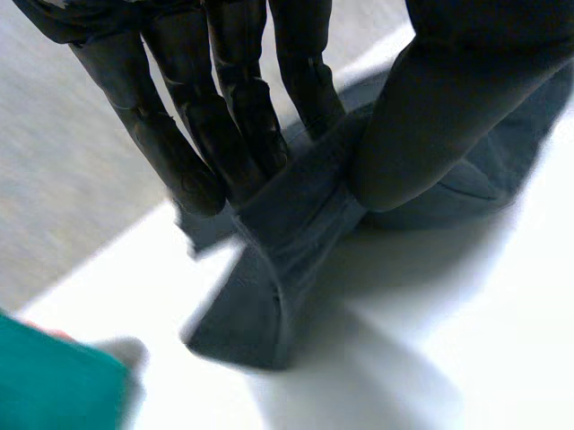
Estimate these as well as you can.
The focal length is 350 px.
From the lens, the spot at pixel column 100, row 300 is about 44 cm away.
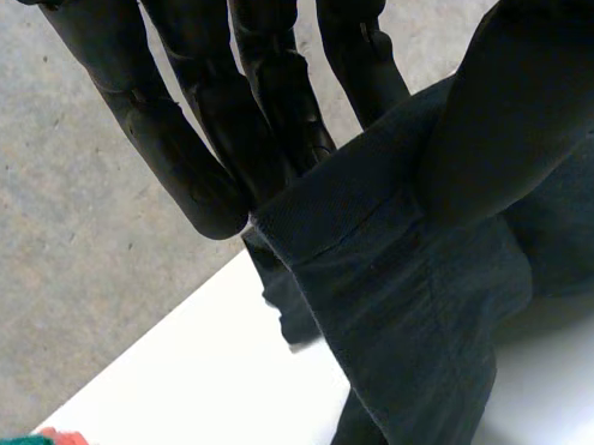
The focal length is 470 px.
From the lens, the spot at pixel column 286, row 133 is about 14 cm away.
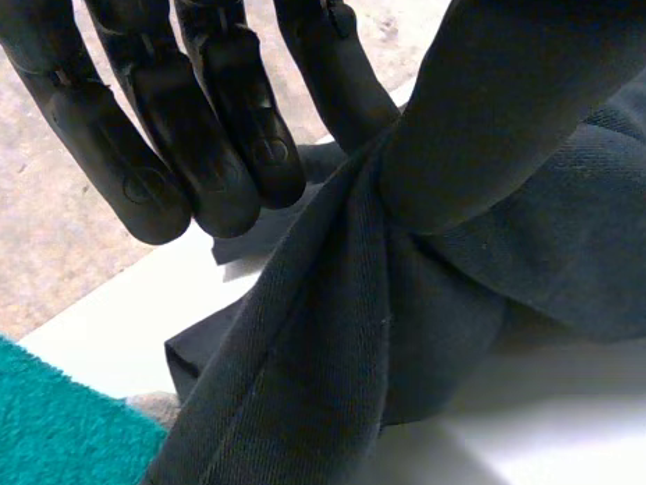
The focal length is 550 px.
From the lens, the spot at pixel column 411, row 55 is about 70 cm away.
